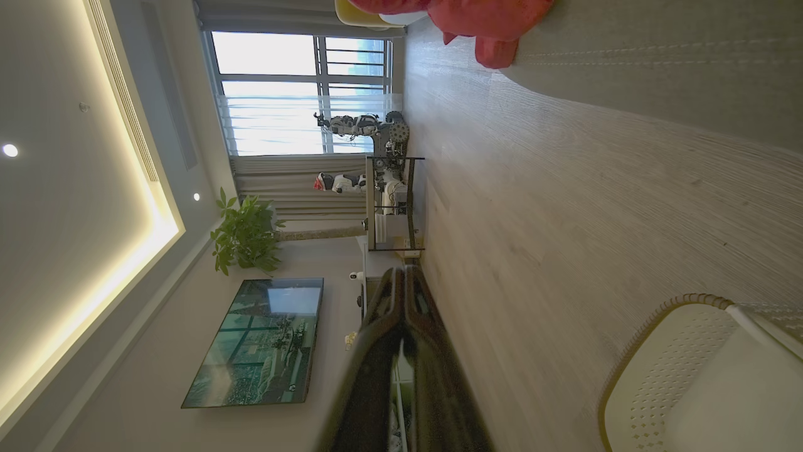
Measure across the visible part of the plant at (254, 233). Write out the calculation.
Actual size ≈ 68.0 cm
Opposite edges: (215, 230), (276, 236)
Apparent size = √((276 - 215)² + (236 - 230)²) = 61 px
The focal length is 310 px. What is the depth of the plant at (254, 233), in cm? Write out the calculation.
Distance from the camera = focal length × actual size / apparent size = 310 × 68.0 / 61 = 345.6 cm
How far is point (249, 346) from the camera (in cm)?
244.9
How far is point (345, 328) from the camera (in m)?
2.509
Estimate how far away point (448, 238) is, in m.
1.886
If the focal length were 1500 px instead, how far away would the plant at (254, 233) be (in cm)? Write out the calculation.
Distance from the camera = focal length × actual size / apparent size = 1500 × 68.0 / 61 = 1672.1 cm
